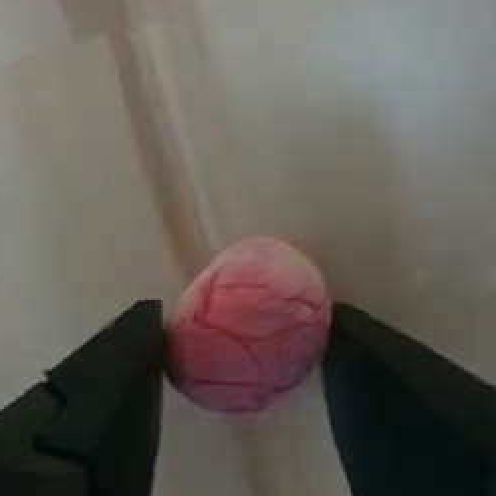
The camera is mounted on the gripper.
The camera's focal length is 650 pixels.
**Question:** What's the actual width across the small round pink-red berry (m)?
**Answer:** 0.029 meters

